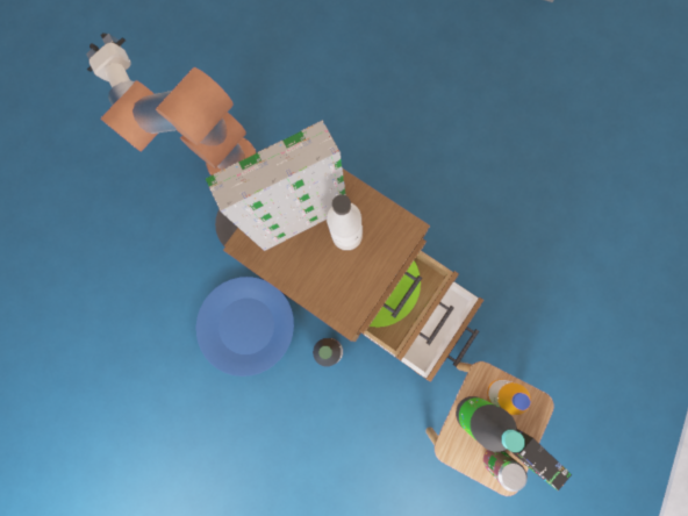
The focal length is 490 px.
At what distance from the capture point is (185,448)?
50.89 inches

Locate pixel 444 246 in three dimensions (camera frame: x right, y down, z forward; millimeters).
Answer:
(277, -30, 1350)

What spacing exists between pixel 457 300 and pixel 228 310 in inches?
24.04

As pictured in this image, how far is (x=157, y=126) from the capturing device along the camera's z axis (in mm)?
1086

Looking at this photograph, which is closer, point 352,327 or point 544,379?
point 352,327

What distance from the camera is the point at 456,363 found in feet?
3.791

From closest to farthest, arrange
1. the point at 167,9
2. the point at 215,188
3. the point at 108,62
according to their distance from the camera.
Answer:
1. the point at 215,188
2. the point at 108,62
3. the point at 167,9

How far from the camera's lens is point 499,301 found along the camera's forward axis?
131.8 centimetres

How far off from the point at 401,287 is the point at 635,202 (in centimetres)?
73.8

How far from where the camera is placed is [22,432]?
1.319 metres

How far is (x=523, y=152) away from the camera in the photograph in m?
1.386

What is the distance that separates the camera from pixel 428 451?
4.142 feet

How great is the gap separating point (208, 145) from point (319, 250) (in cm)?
42.1

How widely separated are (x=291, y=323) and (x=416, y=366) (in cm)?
35.0

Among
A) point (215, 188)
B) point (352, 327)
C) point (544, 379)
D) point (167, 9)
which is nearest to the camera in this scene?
point (215, 188)

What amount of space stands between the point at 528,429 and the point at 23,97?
65.43 inches

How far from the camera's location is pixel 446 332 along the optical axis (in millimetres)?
1205

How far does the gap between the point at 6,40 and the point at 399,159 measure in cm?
127.0

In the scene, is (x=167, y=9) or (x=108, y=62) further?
(x=167, y=9)

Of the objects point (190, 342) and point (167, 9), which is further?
point (167, 9)

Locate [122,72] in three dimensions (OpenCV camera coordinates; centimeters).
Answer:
(-52.3, -43.8, 116.2)

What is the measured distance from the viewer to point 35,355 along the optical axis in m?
1.353

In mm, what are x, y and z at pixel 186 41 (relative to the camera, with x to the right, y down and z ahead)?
(-480, -660, 1495)
